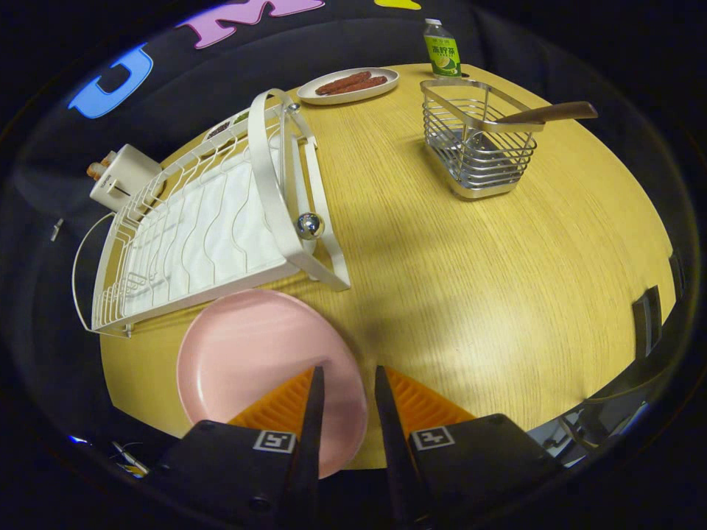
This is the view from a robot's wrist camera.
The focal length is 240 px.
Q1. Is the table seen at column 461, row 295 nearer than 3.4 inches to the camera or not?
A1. no

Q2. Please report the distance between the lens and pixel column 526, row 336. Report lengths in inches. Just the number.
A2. 5.6

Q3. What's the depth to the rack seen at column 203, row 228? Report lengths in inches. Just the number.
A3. 10.5

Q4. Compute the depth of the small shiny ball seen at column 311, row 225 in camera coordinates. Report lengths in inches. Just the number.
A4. 5.3

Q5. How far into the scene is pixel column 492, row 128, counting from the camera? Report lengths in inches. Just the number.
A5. 4.2

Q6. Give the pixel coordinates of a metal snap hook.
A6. can't see any metal snap hook

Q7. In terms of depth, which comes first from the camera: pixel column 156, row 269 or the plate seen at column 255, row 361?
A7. plate seen at column 255, row 361

